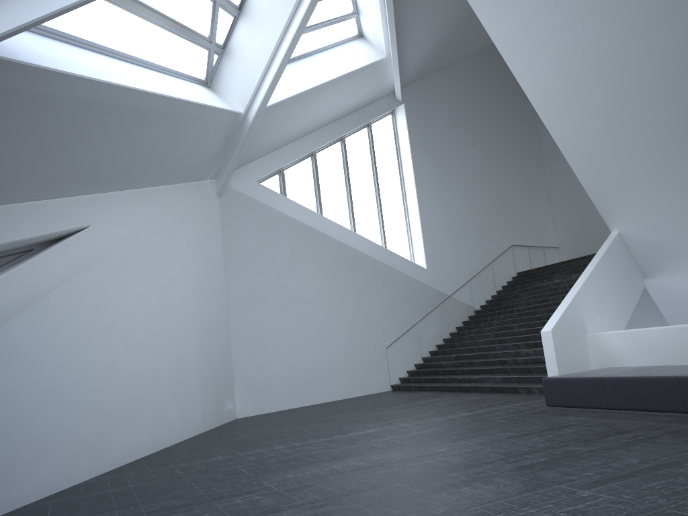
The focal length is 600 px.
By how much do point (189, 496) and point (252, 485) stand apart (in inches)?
26.3

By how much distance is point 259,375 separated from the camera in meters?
15.0

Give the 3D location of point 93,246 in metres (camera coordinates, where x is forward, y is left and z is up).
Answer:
(9.05, 3.80, 0.17)

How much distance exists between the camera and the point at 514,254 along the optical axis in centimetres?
2343

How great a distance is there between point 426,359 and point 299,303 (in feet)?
16.1

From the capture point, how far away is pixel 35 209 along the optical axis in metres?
8.07

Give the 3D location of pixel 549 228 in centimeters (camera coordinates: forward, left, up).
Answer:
(2547, -877, 125)

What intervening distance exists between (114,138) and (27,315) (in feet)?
10.1

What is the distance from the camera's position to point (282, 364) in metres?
15.5

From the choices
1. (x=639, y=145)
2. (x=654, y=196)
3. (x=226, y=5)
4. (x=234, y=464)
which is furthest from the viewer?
(x=654, y=196)

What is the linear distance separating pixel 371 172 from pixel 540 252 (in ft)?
29.5

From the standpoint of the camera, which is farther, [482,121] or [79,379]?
[482,121]

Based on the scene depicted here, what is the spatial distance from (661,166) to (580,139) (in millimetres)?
1862

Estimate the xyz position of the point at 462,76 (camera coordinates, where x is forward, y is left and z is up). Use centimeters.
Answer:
(2345, -467, 715)

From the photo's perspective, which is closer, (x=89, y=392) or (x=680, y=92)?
(x=89, y=392)

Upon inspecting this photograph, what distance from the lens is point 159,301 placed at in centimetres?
1098

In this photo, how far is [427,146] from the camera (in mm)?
21180

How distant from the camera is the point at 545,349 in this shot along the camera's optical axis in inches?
470

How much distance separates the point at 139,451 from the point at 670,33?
442 inches

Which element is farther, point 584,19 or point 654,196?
point 654,196

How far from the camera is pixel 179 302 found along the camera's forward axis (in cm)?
1187

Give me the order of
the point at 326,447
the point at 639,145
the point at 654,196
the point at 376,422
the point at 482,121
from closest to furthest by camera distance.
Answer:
the point at 326,447
the point at 376,422
the point at 639,145
the point at 654,196
the point at 482,121

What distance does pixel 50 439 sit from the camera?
24.2 feet
